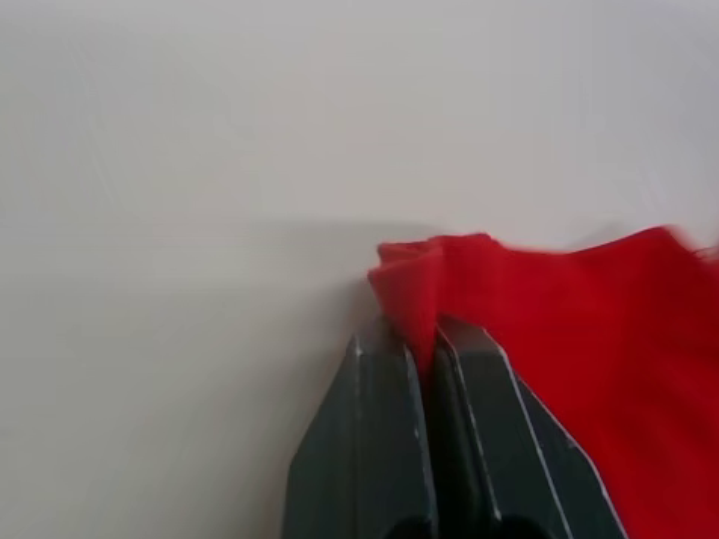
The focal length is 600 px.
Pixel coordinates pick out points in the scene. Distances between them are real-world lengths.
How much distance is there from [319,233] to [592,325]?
0.175 ft

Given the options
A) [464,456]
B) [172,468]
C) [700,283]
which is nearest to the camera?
[464,456]

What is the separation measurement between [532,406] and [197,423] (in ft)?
0.164

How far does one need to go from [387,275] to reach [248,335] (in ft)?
0.082

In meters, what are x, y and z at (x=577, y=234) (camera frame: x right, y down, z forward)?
(0.042, -0.007, 0.115)

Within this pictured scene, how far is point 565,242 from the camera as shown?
114mm

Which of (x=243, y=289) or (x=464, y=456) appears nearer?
(x=464, y=456)

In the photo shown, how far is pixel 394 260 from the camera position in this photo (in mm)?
104

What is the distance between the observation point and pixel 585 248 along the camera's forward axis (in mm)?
114

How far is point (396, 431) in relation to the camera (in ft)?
0.208

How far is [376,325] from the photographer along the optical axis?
0.291 ft

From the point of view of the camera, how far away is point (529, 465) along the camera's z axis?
2.40 inches

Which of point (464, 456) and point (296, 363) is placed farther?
point (296, 363)

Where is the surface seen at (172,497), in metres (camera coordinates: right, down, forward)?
(-0.027, 0.033, 0.085)

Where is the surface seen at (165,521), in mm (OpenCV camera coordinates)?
(-28, 36, 84)

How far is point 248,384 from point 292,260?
23mm

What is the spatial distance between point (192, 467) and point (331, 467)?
0.035 metres

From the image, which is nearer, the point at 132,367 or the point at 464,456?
the point at 464,456

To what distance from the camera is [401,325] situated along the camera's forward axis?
8.7cm

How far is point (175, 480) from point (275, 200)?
0.162 ft

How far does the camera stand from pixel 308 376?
0.096 meters

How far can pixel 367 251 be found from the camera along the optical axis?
10.7 cm

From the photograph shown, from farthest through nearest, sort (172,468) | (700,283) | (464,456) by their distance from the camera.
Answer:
(700,283) → (172,468) → (464,456)
